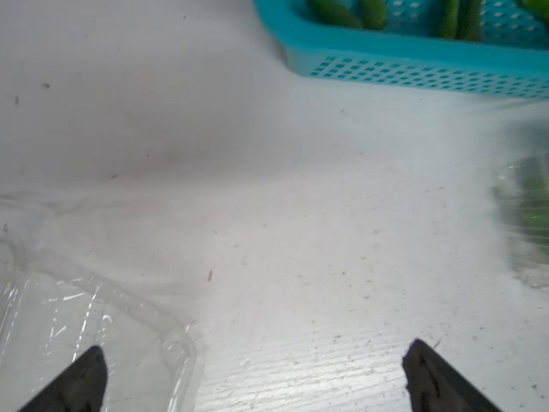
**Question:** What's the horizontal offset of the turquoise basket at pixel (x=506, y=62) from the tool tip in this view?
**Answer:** About 127 mm right, I think.

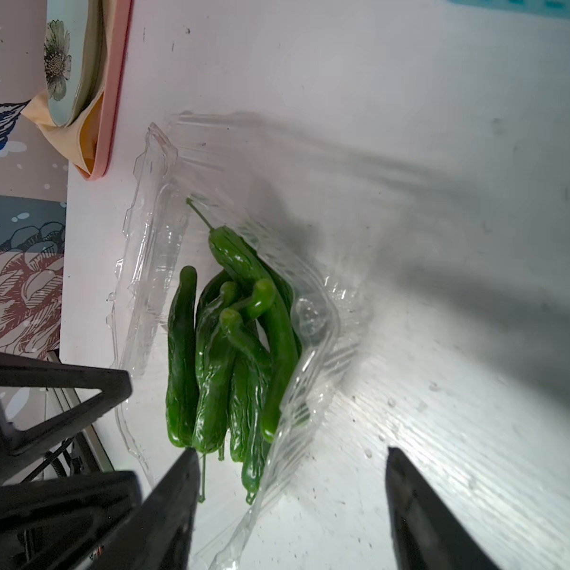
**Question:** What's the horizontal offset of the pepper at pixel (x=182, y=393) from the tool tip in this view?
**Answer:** About 56 mm left, I think.

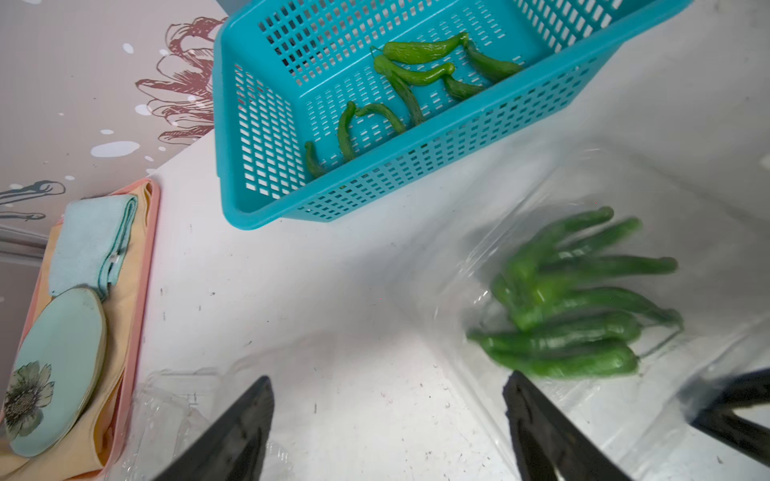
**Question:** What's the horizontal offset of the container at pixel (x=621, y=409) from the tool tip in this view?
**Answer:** About 164 mm right, I think.

